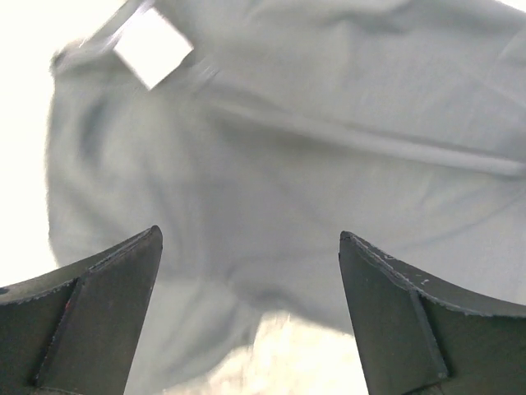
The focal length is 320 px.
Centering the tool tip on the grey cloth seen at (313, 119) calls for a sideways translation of 5 cm right.
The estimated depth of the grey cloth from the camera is 28 cm.
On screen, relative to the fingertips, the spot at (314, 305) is lower.
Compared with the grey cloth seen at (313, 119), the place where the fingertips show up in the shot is lower.
